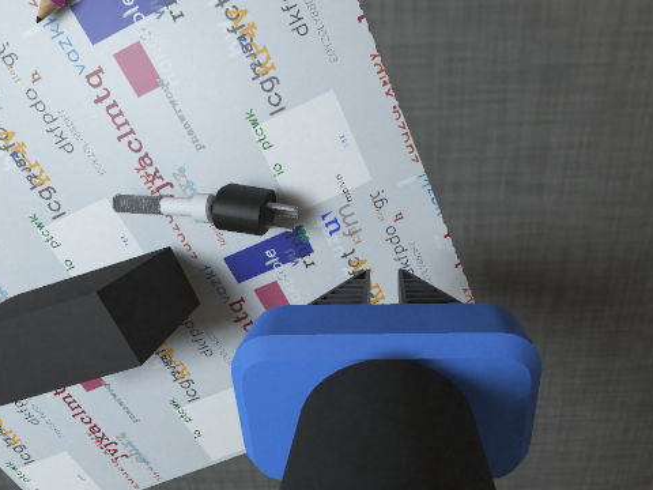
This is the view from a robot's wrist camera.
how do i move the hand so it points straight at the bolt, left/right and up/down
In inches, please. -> Slide 5.2 inches to the left and 0.9 inches up.
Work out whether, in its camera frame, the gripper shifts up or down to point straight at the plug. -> Up, as the camera sees it.
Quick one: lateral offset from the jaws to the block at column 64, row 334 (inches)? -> Roughly 6.5 inches to the left for the block at column 64, row 334.
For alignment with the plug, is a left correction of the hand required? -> Yes.
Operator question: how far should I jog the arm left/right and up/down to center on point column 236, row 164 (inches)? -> Roughly 3.7 inches to the left and 1.8 inches up.
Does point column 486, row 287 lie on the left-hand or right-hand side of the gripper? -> I'm going with right.
